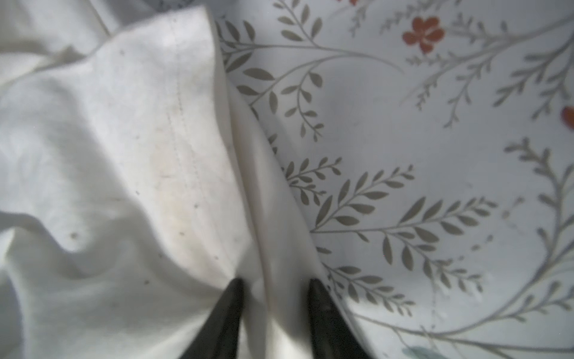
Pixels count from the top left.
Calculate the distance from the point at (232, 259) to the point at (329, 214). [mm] 48
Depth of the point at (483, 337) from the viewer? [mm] 90
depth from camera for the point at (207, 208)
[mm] 83
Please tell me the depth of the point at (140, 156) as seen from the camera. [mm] 83
